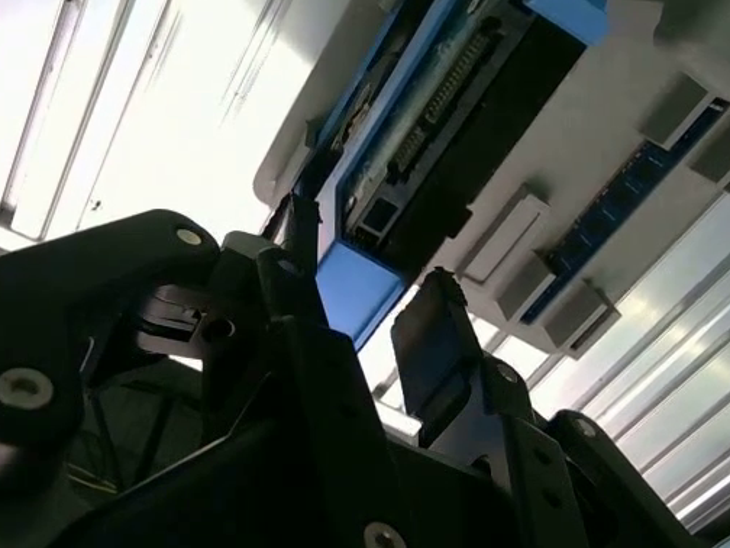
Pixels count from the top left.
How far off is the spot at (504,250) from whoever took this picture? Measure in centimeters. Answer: about 31 cm
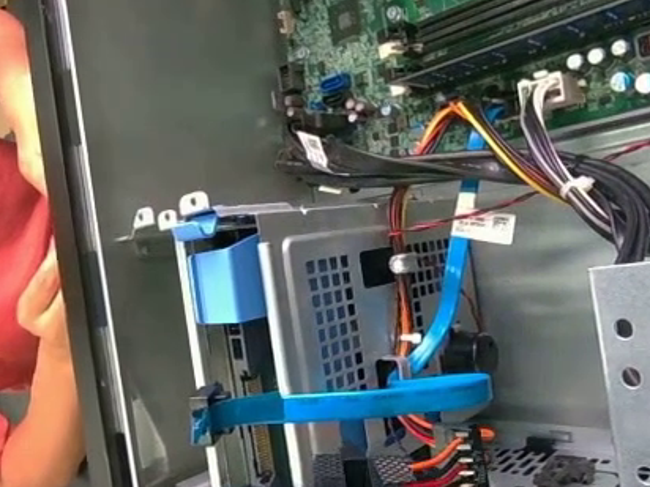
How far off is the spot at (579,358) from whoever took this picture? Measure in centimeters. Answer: about 30 cm
